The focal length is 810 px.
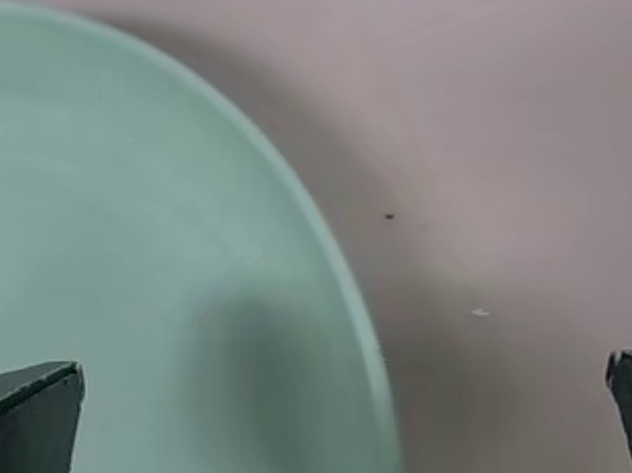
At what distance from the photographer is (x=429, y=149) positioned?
14.4 centimetres

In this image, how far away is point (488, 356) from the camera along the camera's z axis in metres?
0.128

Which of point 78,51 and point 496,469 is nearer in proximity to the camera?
point 496,469

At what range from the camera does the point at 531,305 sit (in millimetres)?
130

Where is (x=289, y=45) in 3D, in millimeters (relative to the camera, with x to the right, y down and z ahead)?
(-5, -36, 156)

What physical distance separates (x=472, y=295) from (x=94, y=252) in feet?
0.222

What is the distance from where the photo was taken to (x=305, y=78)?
0.152 metres

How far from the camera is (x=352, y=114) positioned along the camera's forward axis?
5.85 inches

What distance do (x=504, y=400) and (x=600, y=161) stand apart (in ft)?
0.145

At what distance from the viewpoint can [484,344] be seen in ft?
0.423

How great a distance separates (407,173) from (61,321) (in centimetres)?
6.7

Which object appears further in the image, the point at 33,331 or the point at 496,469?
the point at 33,331

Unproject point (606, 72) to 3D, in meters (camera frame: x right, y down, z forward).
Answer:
(0.050, -0.028, 0.145)

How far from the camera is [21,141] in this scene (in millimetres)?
153

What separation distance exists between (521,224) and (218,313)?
5.2 centimetres

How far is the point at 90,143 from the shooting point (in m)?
0.148

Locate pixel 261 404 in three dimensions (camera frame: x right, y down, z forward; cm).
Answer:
(-0.9, 2.7, 12.7)

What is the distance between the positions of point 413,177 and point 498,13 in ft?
0.118

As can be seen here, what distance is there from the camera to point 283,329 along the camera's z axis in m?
0.129

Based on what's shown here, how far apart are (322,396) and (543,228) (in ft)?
0.152
